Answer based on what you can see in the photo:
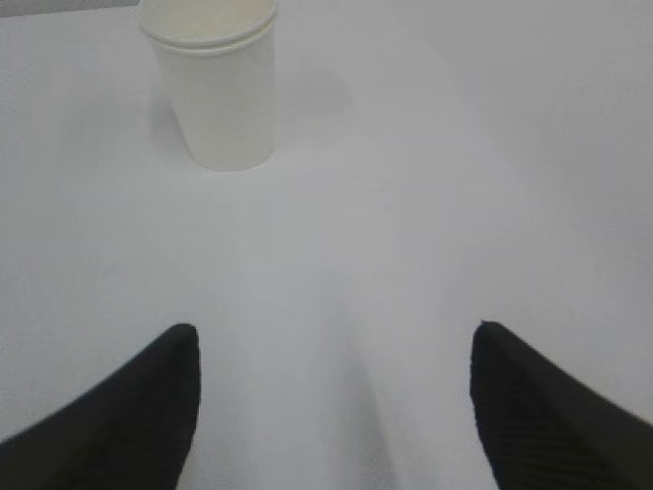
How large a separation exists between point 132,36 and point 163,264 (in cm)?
24.3

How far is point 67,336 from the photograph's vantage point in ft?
0.706

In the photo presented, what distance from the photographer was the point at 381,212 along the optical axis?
262mm

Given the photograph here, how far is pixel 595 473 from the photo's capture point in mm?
67

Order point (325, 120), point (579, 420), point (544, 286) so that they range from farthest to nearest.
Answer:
point (325, 120)
point (544, 286)
point (579, 420)

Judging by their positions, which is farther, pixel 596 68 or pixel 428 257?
pixel 596 68

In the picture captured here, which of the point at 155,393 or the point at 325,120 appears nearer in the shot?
the point at 155,393

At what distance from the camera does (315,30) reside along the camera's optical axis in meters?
0.401

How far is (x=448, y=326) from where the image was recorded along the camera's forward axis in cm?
21.4

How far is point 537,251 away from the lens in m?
0.240

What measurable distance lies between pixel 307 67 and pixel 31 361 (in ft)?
0.837

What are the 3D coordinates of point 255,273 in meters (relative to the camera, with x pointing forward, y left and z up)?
(0.237, 0.034, -0.021)

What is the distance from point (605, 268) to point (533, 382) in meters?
0.173

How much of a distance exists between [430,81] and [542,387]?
0.968 feet

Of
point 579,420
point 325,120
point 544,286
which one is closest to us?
point 579,420

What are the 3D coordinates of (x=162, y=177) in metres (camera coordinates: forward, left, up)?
(0.286, 0.093, 0.029)

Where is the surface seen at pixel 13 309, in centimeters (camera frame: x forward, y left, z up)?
(22.5, 13.9, -3.6)

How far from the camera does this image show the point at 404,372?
20.0cm

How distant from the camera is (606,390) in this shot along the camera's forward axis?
192 millimetres

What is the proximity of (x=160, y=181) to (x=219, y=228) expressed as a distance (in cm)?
5.3

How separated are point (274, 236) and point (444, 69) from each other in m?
0.190

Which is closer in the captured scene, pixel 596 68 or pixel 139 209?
pixel 139 209

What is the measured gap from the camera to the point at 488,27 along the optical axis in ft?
1.304
